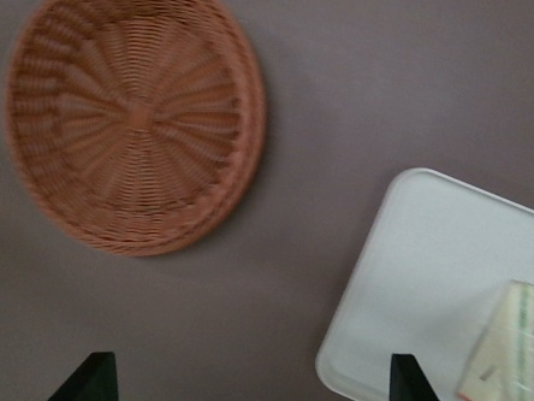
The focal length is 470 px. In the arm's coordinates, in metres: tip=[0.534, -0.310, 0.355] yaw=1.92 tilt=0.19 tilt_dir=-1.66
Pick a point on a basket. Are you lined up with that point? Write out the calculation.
Basket: pixel (135, 95)
Going straight down, the gripper lands at: (335, 230)
Error right in the picture ≈ -0.221 m
Error up in the picture ≈ 0.150 m
Picture right, in the arm's axes = (cos(yaw), sin(yaw)) = (cos(1.92), sin(1.92)) = (-0.342, 0.940)
Picture up, in the arm's axes = (-sin(yaw), cos(yaw)) = (-0.940, -0.342)
Move = error right × picture right + error up × picture up = -0.221 × (-0.342, 0.940) + 0.150 × (-0.940, -0.342) = (-0.065, -0.259) m
Target = tip + move = (0.534, -0.310) + (-0.065, -0.259) = (0.469, -0.569) m
Distance to move = √((-0.065)² + (-0.259)²) = 0.267 m
Lined up (within 0.02 m)? 0.267 ≥ 0.02, so no
